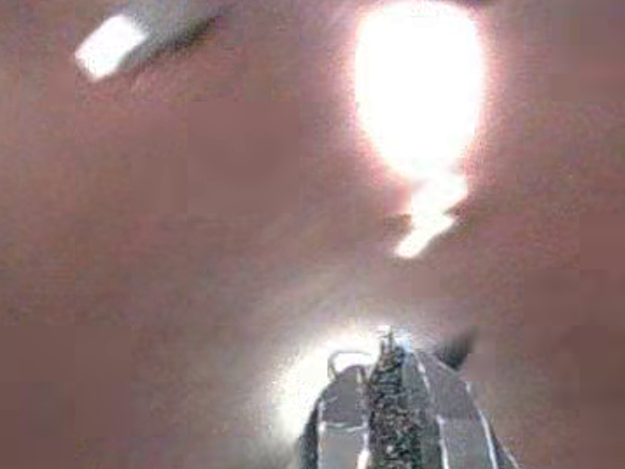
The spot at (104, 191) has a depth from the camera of 15.0 inches.
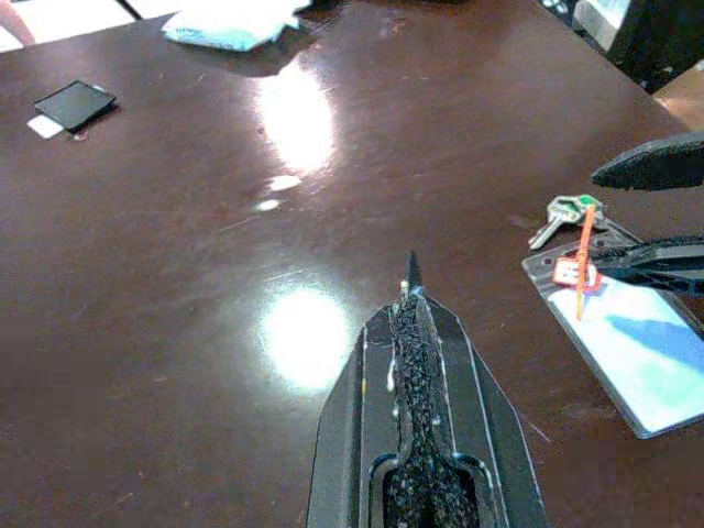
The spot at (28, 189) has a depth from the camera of 15.6 inches.
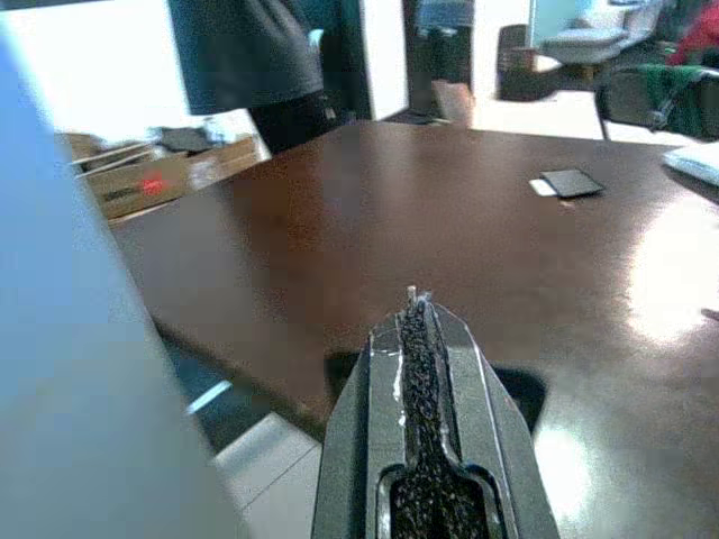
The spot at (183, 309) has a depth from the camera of 17.8 inches.
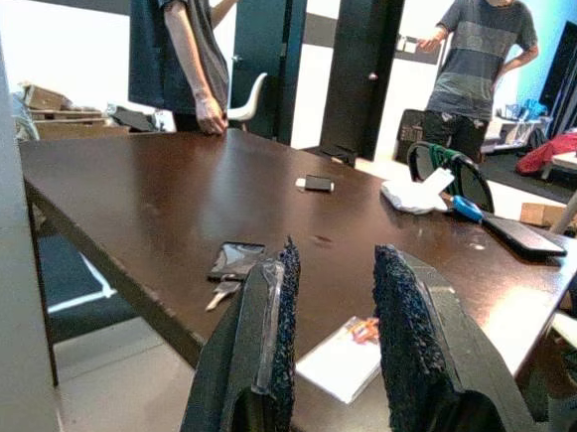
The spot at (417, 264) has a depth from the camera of 3.8 inches.
